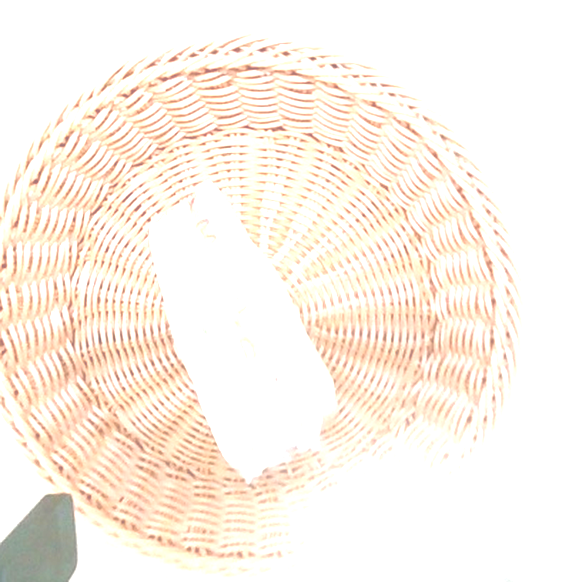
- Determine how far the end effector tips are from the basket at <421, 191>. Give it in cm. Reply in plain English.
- Close to 20.8 centimeters.
